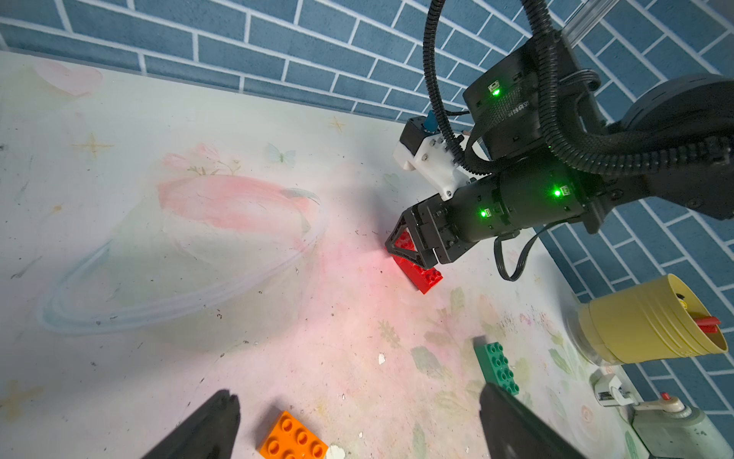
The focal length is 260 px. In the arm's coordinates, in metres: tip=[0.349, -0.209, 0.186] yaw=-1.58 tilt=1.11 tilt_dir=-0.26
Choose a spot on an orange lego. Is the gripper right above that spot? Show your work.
Orange lego: at (294, 438)
Going straight down, the gripper lands at: (269, 411)
Error right in the picture ≈ 0.019 m
Error up in the picture ≈ -0.018 m
Picture right, in the arm's axes = (cos(yaw), sin(yaw)) = (cos(-1.58), sin(-1.58)) = (-0.009, -1.000)
Picture up, in the arm's axes = (-sin(yaw), cos(yaw)) = (1.000, -0.009)
Move = error right × picture right + error up × picture up = 0.019 × (-0.009, -1.000) + (-0.018) × (1.000, -0.009) = (-0.018, -0.019) m
Goal = tip + move = (0.349, -0.209) + (-0.018, -0.019) = (0.331, -0.228) m
Distance to move = √((-0.018)² + (-0.019)²) = 0.026 m
Lined up (within 0.02 m)? 0.026 ≥ 0.02, so no
